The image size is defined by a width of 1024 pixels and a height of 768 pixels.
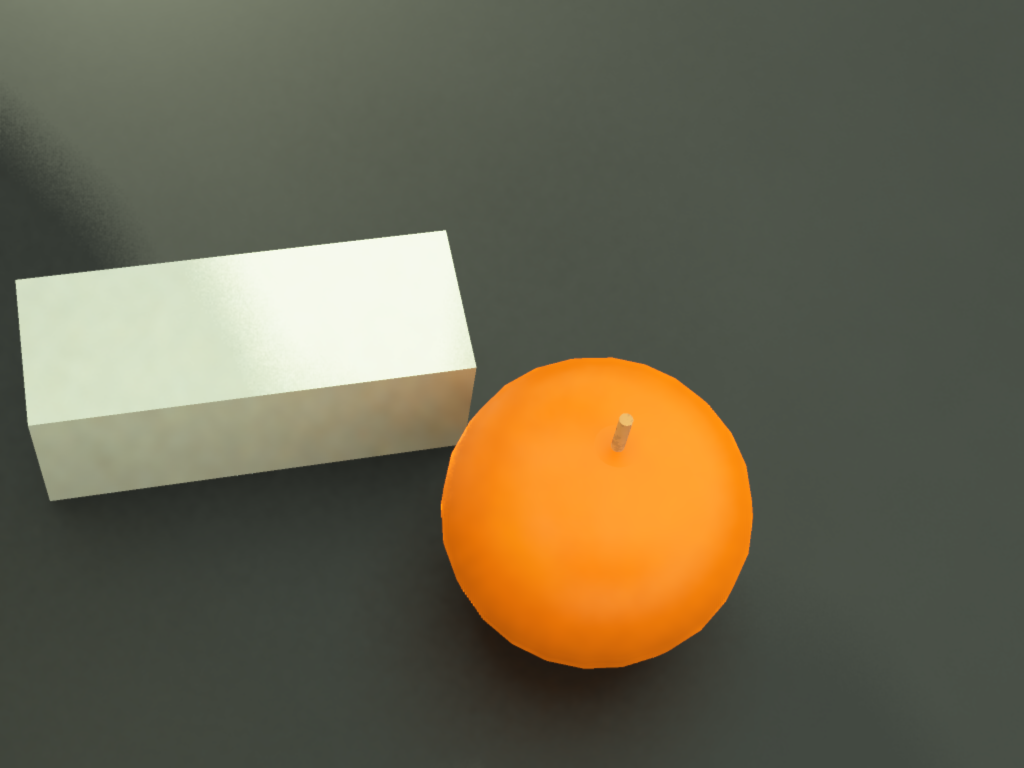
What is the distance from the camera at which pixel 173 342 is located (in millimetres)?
349

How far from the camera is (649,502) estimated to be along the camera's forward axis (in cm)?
31.9

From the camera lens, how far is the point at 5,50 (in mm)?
421

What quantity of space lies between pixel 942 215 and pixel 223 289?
0.574 ft

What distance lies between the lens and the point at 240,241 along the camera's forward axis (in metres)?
0.401

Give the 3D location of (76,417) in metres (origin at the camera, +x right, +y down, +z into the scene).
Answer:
(-0.083, 0.006, 0.339)

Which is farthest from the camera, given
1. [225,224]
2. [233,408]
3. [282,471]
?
[225,224]

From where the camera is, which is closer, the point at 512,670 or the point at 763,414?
the point at 512,670

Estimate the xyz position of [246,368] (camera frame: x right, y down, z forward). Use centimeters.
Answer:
(-5.2, -0.3, 34.8)

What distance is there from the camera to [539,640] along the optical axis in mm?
330

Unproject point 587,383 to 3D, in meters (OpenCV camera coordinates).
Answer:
(0.014, 0.000, 0.331)

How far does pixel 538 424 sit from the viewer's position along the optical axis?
32.6 centimetres

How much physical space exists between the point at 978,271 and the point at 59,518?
0.705 feet

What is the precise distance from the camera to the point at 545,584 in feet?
1.052

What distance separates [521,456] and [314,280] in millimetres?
64

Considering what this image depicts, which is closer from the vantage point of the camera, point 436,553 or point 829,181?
point 436,553

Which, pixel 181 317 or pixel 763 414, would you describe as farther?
pixel 763 414

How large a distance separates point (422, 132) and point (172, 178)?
59 mm

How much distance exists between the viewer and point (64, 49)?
1.387 feet

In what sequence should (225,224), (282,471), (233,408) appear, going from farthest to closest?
(225,224)
(282,471)
(233,408)

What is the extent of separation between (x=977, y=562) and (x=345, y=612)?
134mm

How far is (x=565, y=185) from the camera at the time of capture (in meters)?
0.418

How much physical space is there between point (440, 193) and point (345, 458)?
0.073m
